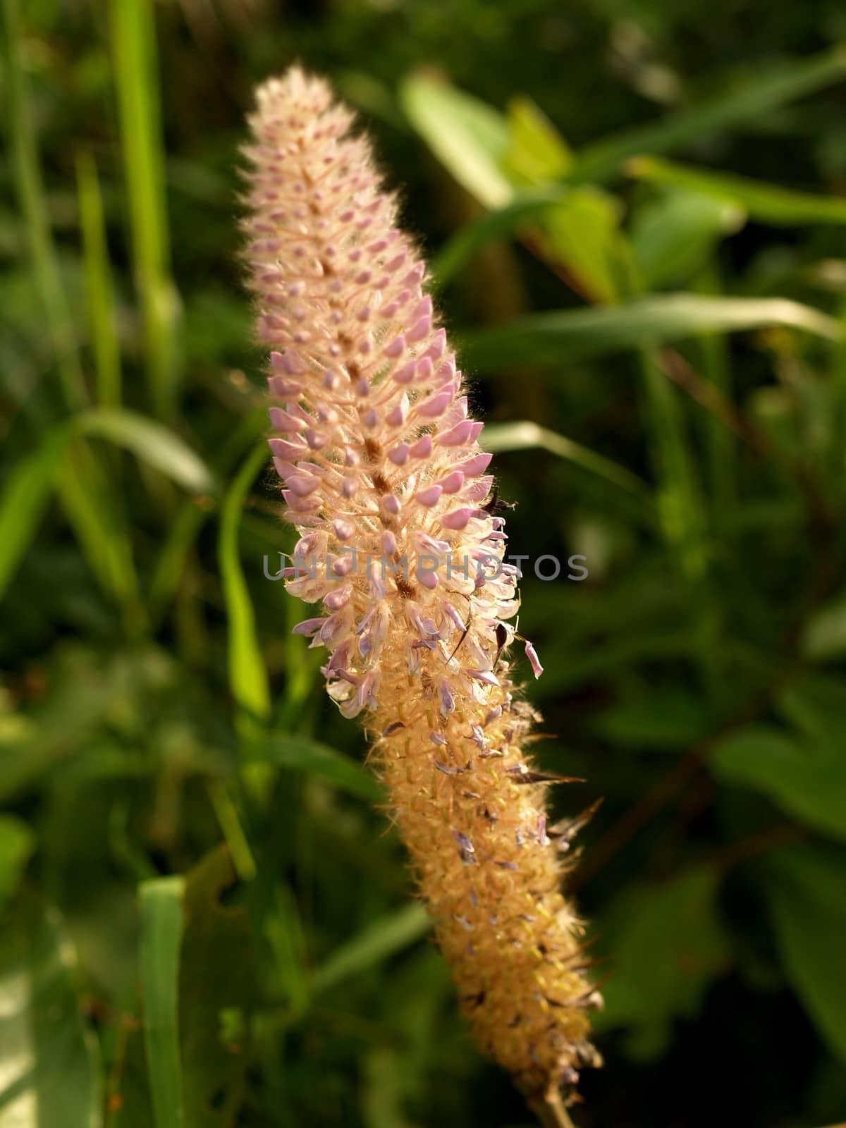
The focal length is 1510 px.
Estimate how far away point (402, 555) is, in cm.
17.8
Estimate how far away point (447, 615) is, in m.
0.18
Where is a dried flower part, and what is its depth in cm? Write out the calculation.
Pixel: (411, 573)
Edges: (285, 76), (545, 1086)
Size in the image = √((545 − 285)² + (1086 − 76)²) = 1043 px
Real size ≈ 12.5 cm
Distance from the camera = focal length × real size ÷ size in the image = 1510 × 12.5 ÷ 1043 = 18.1 cm
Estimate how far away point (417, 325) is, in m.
0.18
